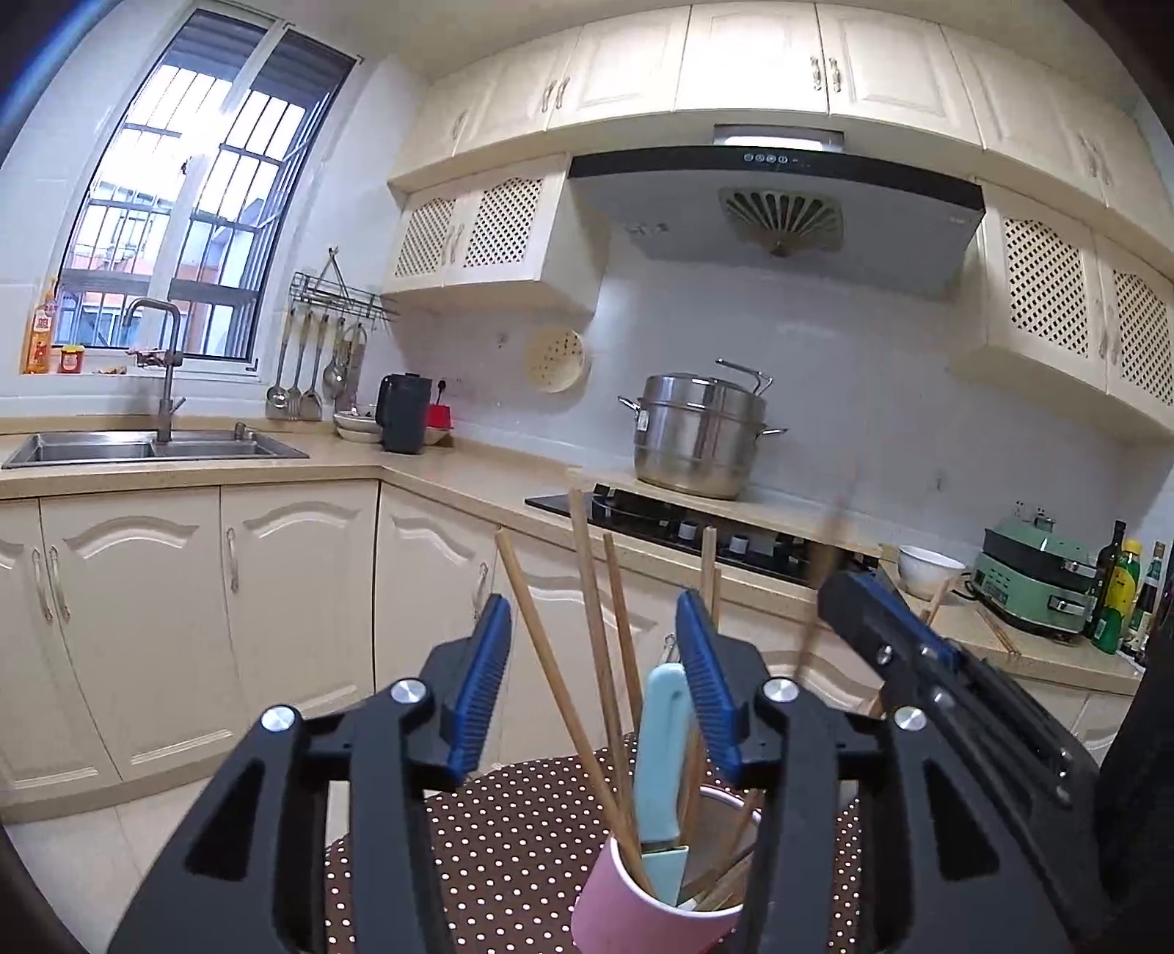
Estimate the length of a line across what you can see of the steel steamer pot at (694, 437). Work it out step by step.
Physical span: about 29.9 cm
Opposite edges: (633, 452), (765, 419)
Span in the image = sqrt((765 - 633)^2 + (452 - 419)^2) = 136 px
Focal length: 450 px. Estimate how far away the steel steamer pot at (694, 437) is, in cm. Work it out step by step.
Depth = focal length * physical span / span in the image = 450 * 29.9 / 136 = 98.9 cm
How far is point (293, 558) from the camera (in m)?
0.860
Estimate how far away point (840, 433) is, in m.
1.069
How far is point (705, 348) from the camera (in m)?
1.237
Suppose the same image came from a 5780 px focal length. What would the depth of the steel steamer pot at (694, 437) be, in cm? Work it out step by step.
Depth = focal length * physical span / span in the image = 5780 * 29.9 / 136 = 1270.8 cm
